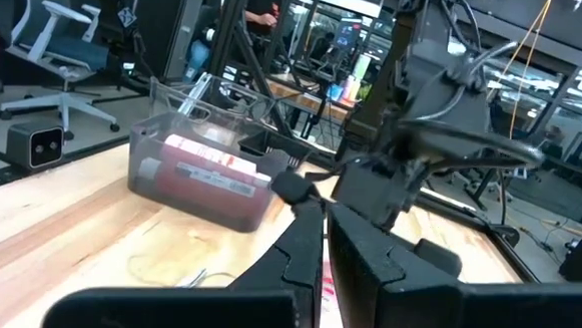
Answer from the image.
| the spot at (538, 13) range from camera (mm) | 3408 |
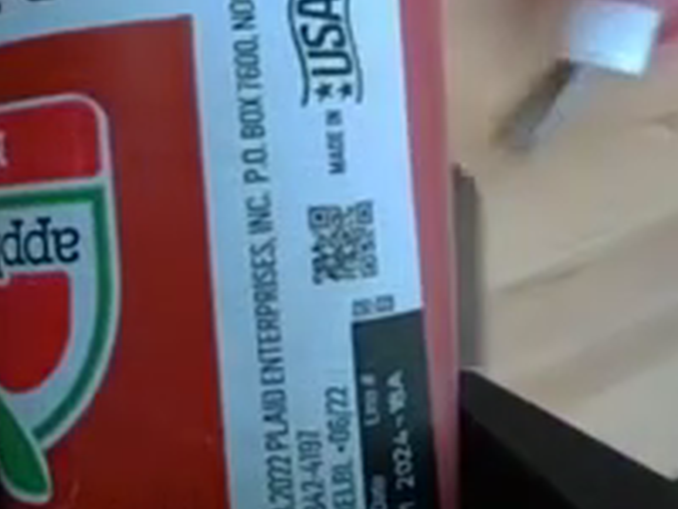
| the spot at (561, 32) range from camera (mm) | 412 |
